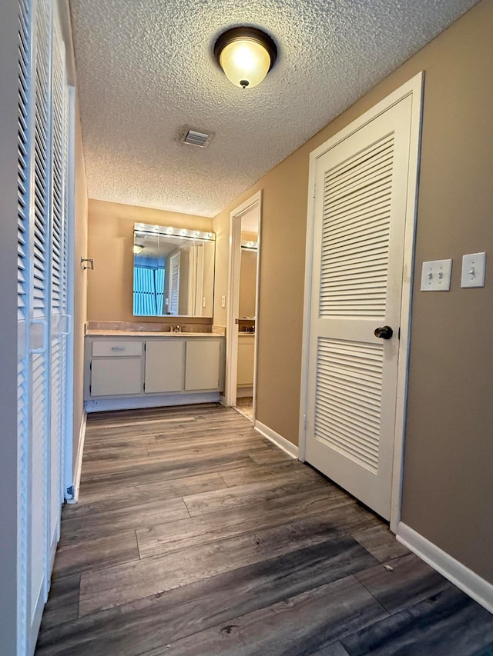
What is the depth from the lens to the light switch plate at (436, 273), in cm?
132.6
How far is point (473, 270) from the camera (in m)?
1.193
